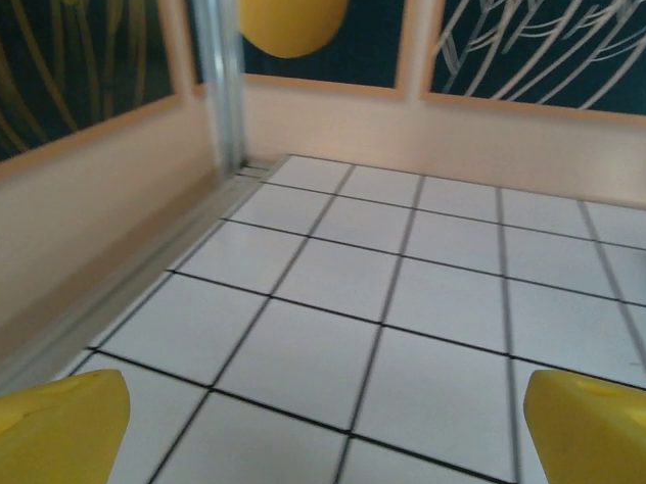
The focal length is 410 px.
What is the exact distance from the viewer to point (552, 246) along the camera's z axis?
0.432 metres

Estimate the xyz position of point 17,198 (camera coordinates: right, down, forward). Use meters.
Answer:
(-0.255, -0.036, 0.332)

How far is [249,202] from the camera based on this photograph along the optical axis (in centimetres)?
49.5

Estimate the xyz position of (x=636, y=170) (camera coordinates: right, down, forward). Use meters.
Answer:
(0.374, -0.086, 0.481)

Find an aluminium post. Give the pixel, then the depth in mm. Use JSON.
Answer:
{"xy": [222, 82], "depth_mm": 557}

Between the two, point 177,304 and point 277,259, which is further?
point 277,259

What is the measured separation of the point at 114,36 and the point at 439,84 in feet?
1.198

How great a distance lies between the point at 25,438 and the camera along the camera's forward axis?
0.206 ft

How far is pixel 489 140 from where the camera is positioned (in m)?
0.516

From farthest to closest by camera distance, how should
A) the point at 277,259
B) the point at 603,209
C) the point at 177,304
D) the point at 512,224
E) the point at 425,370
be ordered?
1. the point at 603,209
2. the point at 512,224
3. the point at 277,259
4. the point at 177,304
5. the point at 425,370

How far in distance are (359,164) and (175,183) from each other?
25.7 cm

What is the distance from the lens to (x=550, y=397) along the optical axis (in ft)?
0.280

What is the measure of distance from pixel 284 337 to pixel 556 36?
0.430 meters

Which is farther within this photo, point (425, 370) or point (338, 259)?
point (338, 259)

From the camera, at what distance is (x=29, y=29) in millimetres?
318

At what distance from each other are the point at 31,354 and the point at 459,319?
340 mm

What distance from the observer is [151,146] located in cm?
47.2

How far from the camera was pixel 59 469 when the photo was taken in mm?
71
